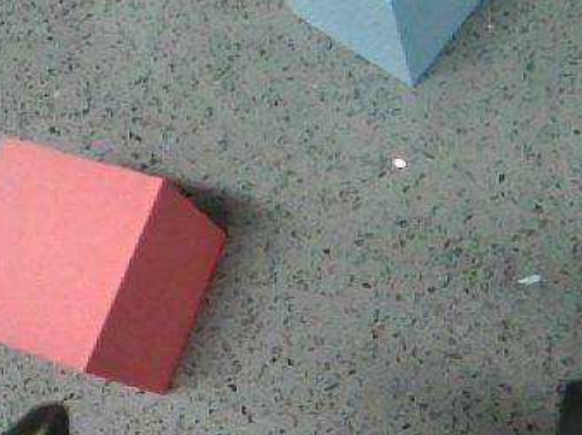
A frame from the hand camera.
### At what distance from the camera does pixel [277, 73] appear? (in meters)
0.329 m

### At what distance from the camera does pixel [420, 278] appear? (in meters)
0.290 m

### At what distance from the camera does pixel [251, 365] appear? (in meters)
0.296 m

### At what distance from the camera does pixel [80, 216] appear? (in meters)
0.262 m

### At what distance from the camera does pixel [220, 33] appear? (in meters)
0.341 m

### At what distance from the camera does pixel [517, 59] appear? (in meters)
0.306 m

